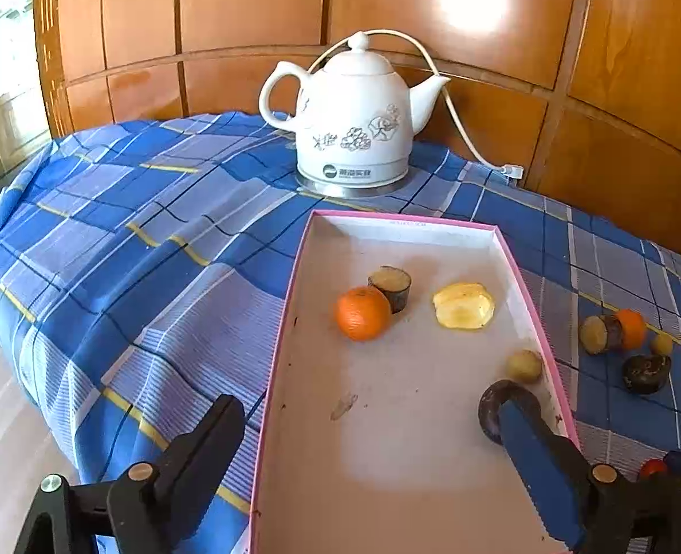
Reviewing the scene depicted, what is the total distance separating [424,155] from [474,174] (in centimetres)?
8.7

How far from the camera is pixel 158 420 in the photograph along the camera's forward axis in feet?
0.641

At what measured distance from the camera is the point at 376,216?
0.343 m

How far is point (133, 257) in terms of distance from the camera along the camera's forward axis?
0.334 meters

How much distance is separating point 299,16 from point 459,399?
63.4 cm

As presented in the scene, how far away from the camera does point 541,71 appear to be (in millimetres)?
389

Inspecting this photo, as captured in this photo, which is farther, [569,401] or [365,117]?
[365,117]

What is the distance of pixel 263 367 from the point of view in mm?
244

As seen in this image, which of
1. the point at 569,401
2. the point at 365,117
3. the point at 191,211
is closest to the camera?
the point at 569,401

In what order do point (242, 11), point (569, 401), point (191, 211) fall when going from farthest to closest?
point (242, 11) > point (191, 211) > point (569, 401)

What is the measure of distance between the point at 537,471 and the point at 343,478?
138 millimetres

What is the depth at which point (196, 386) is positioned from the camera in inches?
8.94

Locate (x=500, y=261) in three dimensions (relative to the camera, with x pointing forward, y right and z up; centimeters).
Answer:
(31.1, 15.2, 1.6)

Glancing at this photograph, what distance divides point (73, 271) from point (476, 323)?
16.82 inches

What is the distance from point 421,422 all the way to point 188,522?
17.7cm

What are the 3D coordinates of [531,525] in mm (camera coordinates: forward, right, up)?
(151, 114, -151)

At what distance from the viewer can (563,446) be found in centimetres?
7.2

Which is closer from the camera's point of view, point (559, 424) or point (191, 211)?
point (559, 424)

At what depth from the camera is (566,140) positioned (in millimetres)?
432

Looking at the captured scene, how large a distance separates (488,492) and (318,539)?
106 mm

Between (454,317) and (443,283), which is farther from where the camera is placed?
(443,283)

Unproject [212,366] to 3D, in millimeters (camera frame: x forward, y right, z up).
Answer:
(239, -94, -64)

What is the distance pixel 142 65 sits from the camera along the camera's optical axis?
69.6 centimetres
